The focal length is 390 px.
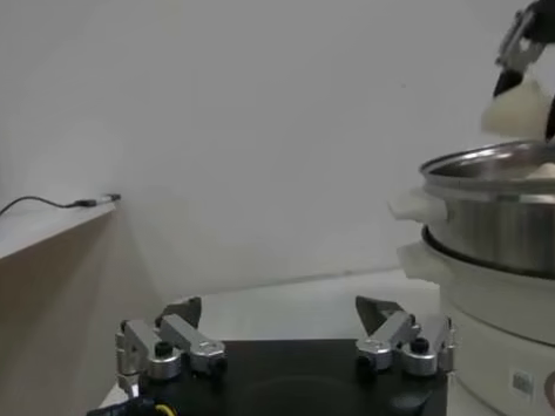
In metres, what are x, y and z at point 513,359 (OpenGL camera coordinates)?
(0.192, -0.123, -0.319)

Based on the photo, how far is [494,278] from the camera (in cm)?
31.2

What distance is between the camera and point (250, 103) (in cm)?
68.7

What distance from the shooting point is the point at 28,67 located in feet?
2.280

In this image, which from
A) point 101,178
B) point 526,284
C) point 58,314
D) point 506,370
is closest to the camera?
point 526,284

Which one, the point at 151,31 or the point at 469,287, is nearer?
the point at 469,287

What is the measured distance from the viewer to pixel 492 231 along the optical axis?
0.307m

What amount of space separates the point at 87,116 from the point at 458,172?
24.90 inches

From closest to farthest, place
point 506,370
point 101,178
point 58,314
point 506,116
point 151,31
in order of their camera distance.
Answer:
point 506,370, point 506,116, point 151,31, point 101,178, point 58,314

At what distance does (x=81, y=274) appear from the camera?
0.766 metres

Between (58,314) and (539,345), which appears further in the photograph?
(58,314)

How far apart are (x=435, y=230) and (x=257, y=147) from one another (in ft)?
1.297

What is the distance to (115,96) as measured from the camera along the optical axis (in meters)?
0.697

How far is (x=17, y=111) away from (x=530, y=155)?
84.6cm

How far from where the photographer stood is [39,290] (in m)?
0.777

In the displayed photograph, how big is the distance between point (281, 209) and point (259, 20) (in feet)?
1.085

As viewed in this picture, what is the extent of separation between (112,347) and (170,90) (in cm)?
54.2

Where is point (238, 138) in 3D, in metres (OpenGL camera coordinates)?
(-0.071, 0.125, -0.700)

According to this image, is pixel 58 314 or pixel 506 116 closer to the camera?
pixel 506 116

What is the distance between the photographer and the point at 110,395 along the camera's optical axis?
47.9cm

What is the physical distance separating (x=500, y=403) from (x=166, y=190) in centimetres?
59.6

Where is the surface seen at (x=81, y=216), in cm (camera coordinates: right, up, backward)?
(-31.9, -1.3, -61.0)

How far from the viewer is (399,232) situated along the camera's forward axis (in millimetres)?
719
